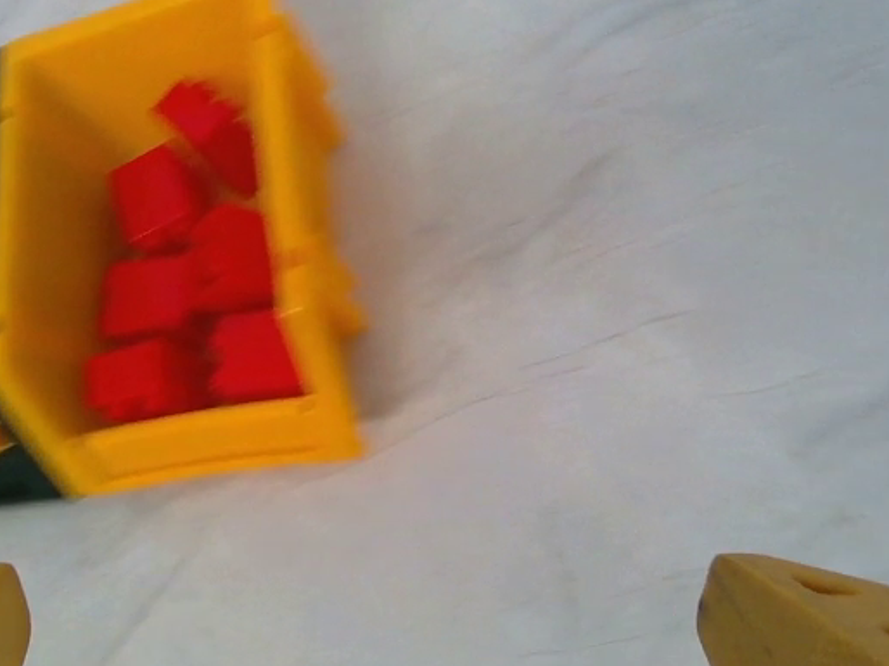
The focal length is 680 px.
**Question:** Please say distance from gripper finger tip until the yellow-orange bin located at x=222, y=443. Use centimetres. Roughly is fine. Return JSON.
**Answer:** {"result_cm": 16}

